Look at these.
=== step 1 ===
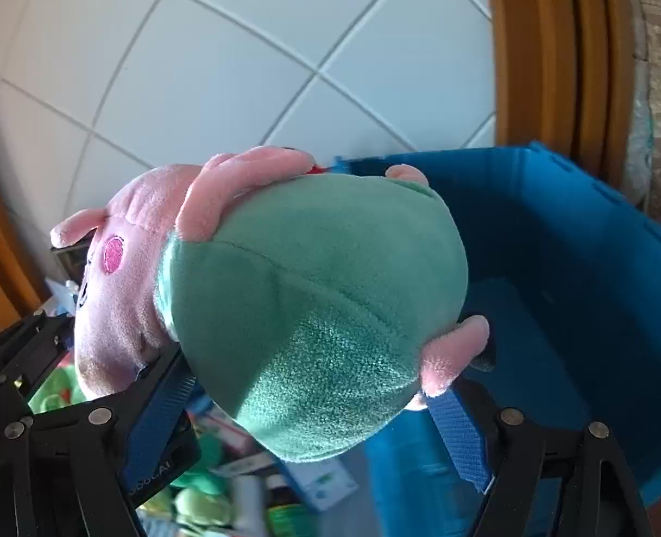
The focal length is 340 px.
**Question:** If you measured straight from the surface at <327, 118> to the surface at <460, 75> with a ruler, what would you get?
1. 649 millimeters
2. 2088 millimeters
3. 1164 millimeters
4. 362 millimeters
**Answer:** 4

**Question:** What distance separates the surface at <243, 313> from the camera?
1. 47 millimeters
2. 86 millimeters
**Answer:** 2

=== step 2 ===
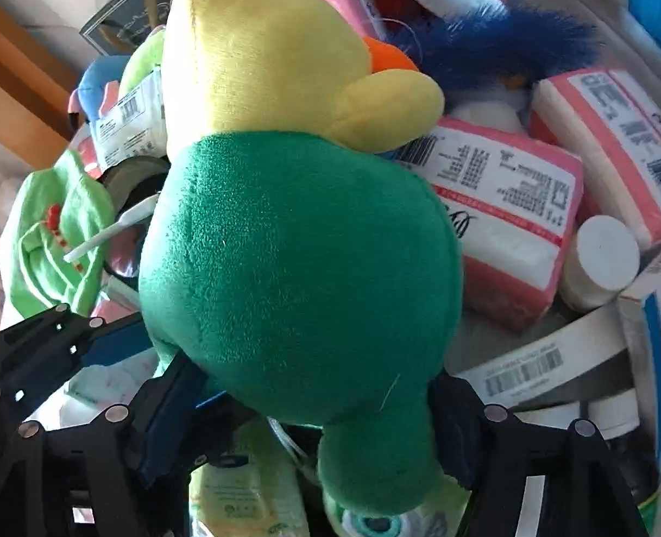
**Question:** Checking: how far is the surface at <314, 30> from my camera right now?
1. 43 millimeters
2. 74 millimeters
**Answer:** 2

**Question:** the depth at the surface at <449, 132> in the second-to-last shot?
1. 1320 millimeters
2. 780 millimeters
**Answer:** 2

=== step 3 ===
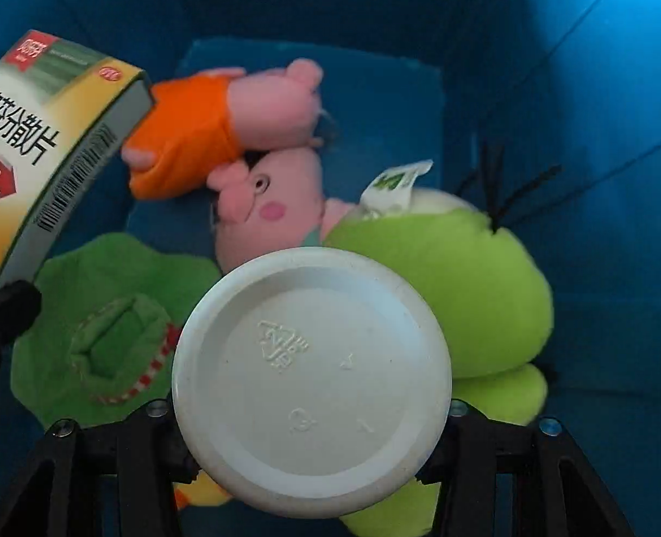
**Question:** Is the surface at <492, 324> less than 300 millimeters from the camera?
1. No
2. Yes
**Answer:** 2

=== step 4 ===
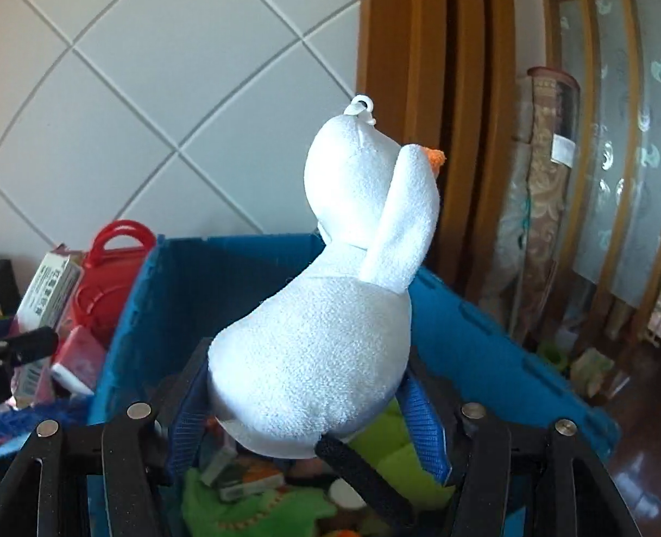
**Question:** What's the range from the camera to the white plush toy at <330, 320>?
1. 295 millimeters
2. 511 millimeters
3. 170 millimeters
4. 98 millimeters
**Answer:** 4

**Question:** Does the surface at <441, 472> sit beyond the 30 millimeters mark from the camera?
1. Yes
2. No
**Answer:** 1

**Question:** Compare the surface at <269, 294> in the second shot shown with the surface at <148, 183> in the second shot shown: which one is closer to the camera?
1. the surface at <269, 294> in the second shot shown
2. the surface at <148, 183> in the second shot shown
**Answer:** 1

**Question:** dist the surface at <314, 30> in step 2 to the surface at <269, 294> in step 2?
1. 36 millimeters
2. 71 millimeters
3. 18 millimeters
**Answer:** 2

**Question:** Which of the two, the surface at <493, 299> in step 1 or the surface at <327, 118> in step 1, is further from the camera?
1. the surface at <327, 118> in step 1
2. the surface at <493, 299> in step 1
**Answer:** 1

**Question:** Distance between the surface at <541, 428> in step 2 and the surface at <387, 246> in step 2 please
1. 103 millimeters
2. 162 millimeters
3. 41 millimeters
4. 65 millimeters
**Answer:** 4

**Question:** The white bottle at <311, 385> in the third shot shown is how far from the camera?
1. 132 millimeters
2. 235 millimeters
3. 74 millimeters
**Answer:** 3

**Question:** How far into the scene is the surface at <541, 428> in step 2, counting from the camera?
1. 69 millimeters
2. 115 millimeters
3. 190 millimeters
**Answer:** 1

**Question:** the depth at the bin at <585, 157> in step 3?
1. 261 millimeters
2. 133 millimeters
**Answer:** 2

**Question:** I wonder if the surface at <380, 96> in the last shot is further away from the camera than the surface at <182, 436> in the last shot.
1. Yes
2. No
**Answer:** 1

